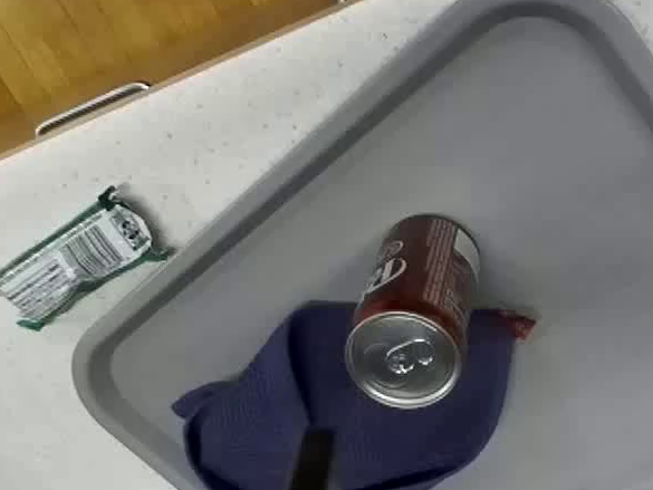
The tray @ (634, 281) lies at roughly 45.0 cm from the camera.
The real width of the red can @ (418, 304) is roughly 5.2 cm.
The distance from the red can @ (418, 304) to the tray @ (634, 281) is 14.8 cm.
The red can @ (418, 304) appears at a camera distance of 36.6 cm.
